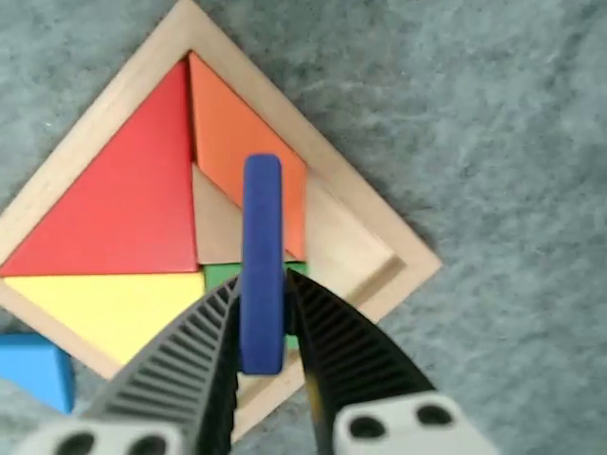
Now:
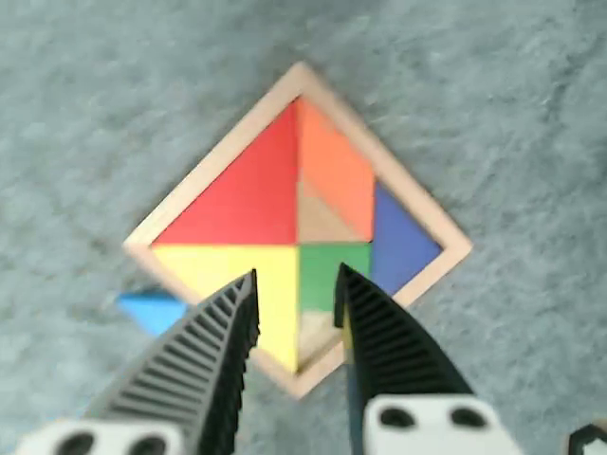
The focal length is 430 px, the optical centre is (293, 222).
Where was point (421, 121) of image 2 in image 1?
[373, 89]
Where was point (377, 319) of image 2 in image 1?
on the gripper
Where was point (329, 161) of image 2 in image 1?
[238, 147]
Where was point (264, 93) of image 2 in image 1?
[137, 44]
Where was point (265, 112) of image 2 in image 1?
[135, 73]
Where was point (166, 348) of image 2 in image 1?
on the gripper
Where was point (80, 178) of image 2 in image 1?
out of view
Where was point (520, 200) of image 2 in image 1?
[508, 198]
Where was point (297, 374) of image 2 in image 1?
hidden
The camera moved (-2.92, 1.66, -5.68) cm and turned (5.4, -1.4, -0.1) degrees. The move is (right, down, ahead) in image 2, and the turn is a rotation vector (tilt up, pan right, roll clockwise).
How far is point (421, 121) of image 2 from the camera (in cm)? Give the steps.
Same point in image 1: (373, 89)
Lens distortion: small
With the camera's turn undone = (373, 89) rotated by (-5.4, 1.4, 0.1) degrees = (382, 132)
Disparity in x = 382 − 421 = -39 px
Pixels from centre = 382 − 293 = 89 px
Depth = (focal length × move right − pixels from centre × move ahead) ÷ disparity = (430 × (-2.92) − 89 × (-5.68)) ÷ (-39) = (-1255.6 − (-505.52)) ÷ (-39) = -750.08 ÷ (-39) = 19.2 cm
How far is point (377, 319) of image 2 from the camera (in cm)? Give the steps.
Same point in image 1: it moves with the camera, so can't triangulate
Depth ≈ 10.2 cm
